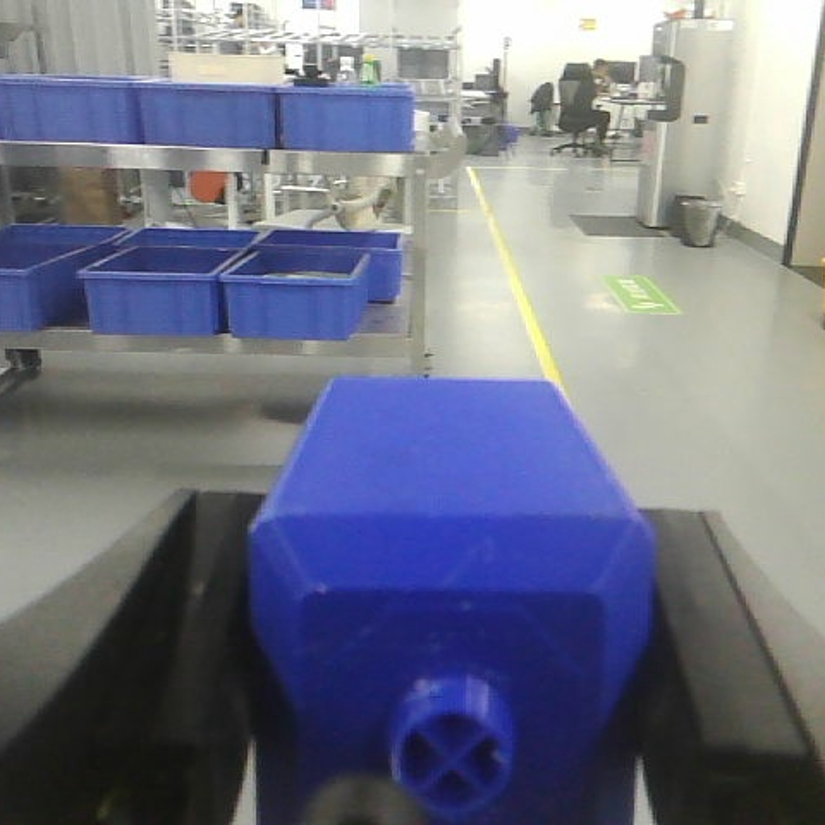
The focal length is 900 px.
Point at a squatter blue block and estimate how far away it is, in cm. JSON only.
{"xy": [444, 499], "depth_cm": 9.1}
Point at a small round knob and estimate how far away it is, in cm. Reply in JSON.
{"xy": [452, 750], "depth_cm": 8.2}
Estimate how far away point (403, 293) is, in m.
2.75
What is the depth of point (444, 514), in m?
0.09
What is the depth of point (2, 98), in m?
2.22
